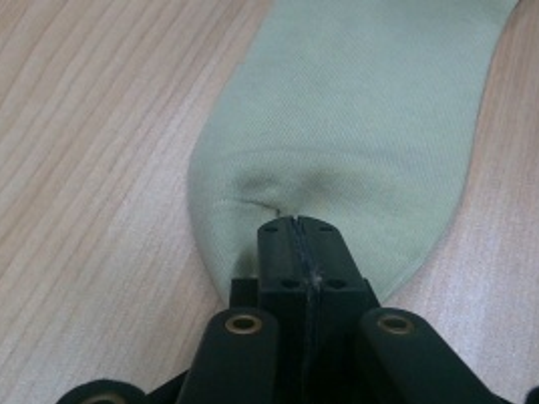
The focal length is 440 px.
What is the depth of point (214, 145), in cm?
12.7
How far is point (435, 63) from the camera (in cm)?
14.3
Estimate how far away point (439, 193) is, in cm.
12.2
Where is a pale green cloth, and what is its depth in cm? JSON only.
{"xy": [334, 143], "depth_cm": 11.3}
